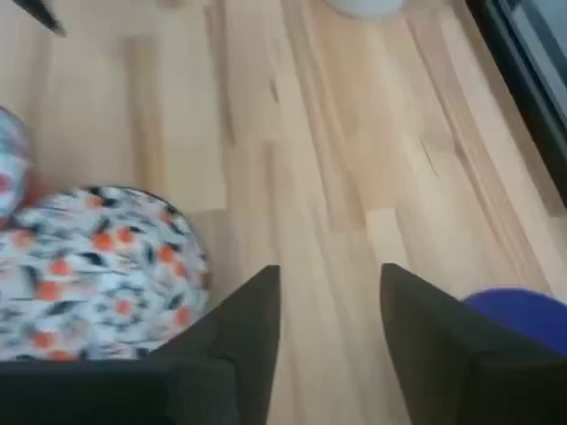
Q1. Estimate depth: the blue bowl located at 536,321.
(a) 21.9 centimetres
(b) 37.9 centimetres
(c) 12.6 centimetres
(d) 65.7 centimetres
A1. (a)

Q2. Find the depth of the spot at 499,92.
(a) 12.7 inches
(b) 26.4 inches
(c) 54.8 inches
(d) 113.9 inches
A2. (a)

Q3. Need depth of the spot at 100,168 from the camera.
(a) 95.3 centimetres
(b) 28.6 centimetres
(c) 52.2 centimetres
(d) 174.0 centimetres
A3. (b)

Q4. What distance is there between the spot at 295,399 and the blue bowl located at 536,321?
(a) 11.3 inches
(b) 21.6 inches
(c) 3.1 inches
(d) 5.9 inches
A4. (d)

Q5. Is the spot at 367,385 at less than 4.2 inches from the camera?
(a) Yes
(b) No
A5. (b)

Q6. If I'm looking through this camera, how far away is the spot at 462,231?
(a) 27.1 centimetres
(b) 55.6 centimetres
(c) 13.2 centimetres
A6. (a)

